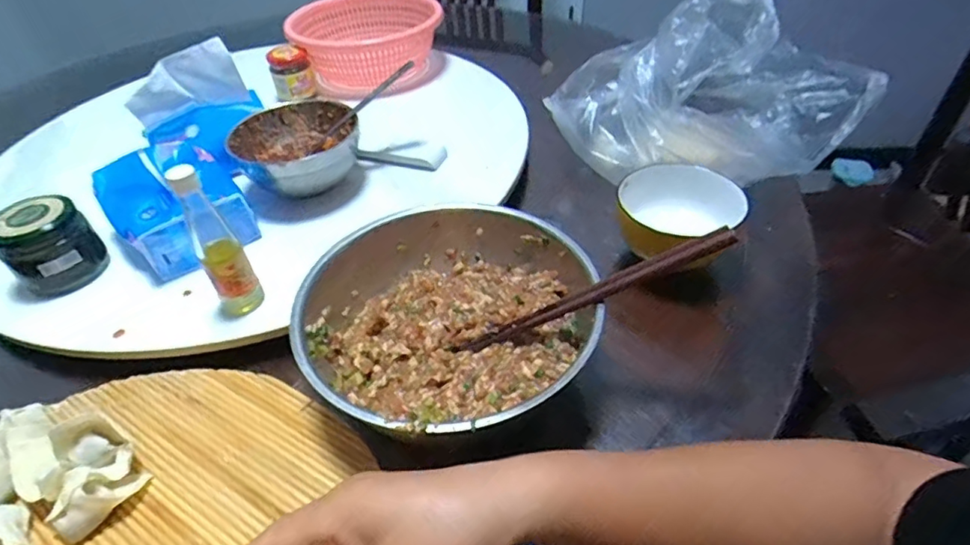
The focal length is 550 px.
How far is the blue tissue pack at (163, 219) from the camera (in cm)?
54.5
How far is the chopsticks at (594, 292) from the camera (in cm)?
39.8
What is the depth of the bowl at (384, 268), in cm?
42.5
